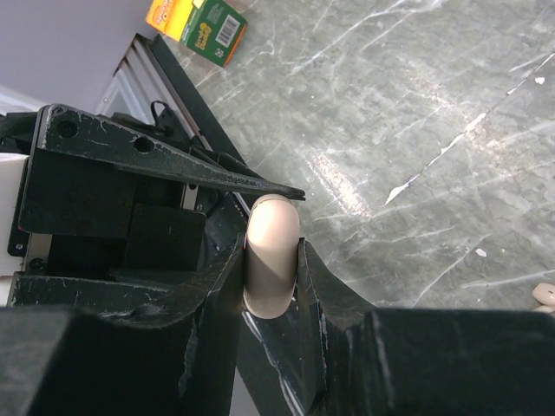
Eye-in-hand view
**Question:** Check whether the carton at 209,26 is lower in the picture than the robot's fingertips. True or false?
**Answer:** False.

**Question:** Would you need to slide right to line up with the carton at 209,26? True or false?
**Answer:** False.

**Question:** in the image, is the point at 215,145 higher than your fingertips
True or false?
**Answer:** True.

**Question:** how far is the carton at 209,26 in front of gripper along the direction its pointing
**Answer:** The carton at 209,26 is 369 mm ahead.

